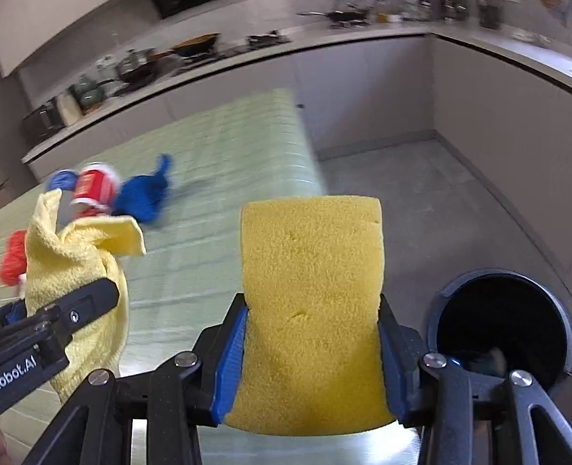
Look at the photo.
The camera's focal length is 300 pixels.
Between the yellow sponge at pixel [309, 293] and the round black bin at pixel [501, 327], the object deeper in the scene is the round black bin.
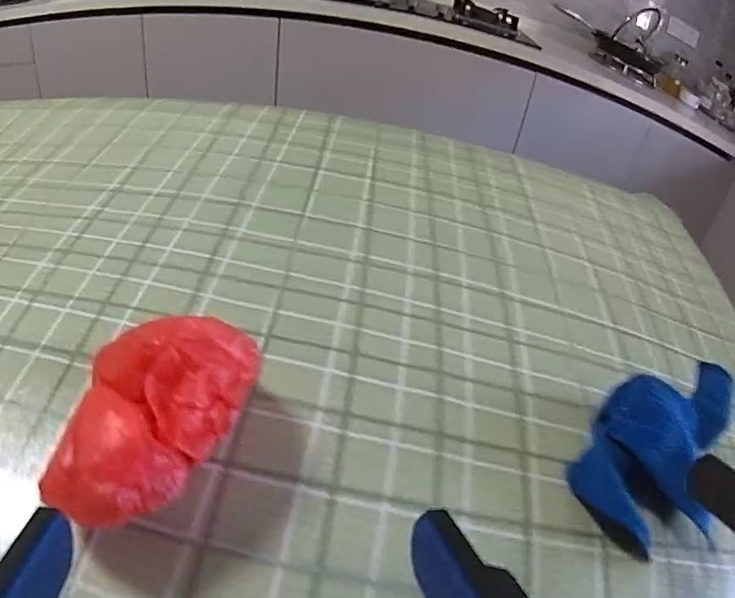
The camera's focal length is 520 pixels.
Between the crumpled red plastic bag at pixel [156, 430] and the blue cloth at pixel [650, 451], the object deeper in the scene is the blue cloth.
